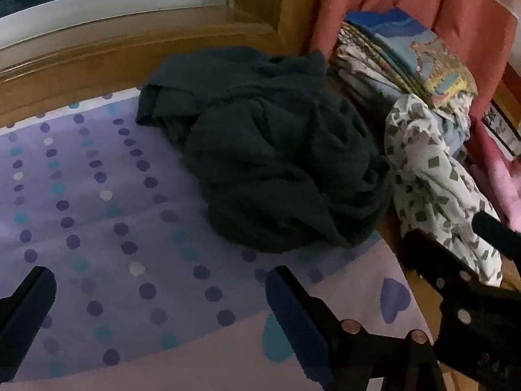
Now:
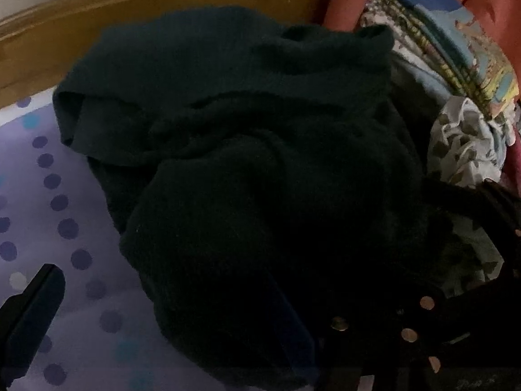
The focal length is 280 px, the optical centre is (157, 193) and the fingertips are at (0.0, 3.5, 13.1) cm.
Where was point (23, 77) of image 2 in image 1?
[108, 81]
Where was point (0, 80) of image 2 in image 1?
[94, 80]
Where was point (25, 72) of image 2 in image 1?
[111, 77]
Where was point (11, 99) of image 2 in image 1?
[99, 93]
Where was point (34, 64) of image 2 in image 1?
[117, 74]
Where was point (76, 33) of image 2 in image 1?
[147, 57]
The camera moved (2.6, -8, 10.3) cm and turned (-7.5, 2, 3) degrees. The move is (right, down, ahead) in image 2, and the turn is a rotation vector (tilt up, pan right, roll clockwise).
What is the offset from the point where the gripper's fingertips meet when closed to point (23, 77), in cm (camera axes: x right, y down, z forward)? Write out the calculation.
Match in image 1: (108, 81)
Lens distortion: too large to triangulate
Depth ≈ 18.3 cm
Right of the camera ≈ -10.3 cm
Down from the camera ≈ -8.9 cm
Offset = (right, down, depth) - fingertips = (-10.3, -8.9, 18.3) - (0.0, 3.5, 13.1) = (-10.3, -12.4, 5.2) cm
Would the fingertips close on that exact spot? no
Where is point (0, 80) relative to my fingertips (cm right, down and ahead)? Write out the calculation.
Match in image 1: (94, 80)
Lens distortion: too large to triangulate
Depth ≈ 17.5 cm
Right of the camera ≈ -11.9 cm
Down from the camera ≈ -8.5 cm
Offset = (right, down, depth) - fingertips = (-11.9, -8.5, 17.5) - (0.0, 3.5, 13.1) = (-11.9, -12.0, 4.4) cm
Would the fingertips close on that exact spot? no
